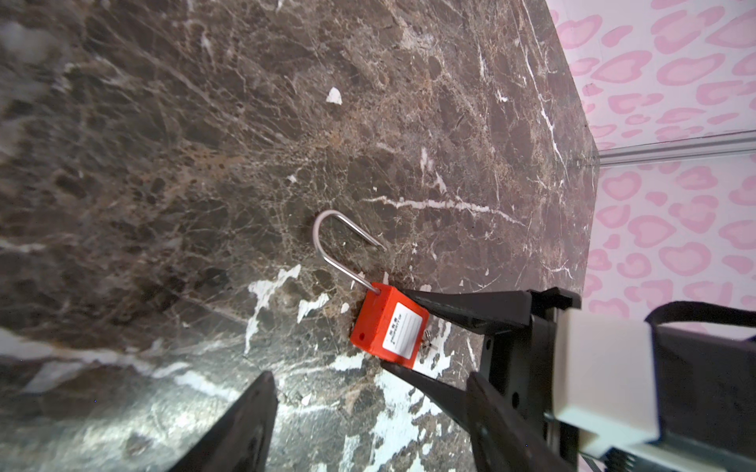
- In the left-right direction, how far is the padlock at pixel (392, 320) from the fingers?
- Right by 1.7 centimeters
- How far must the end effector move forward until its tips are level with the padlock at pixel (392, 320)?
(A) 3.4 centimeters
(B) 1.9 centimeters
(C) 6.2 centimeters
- (C) 6.2 centimeters
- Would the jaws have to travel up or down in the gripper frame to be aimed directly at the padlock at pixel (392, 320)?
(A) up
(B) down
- (B) down
